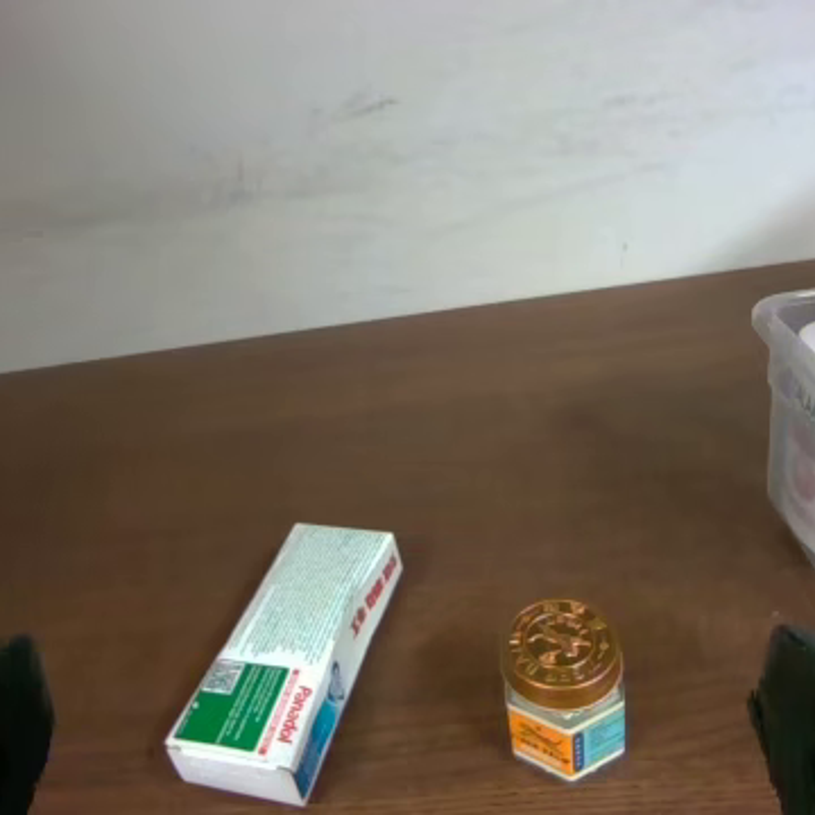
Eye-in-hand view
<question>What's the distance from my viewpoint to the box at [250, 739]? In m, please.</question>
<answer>approx. 0.26 meters</answer>
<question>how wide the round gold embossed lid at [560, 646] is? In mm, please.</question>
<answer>approx. 38 millimeters</answer>
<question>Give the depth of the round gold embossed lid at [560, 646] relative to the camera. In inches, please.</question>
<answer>approx. 9 inches</answer>
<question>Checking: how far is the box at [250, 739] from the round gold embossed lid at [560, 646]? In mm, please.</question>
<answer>approx. 113 millimeters</answer>
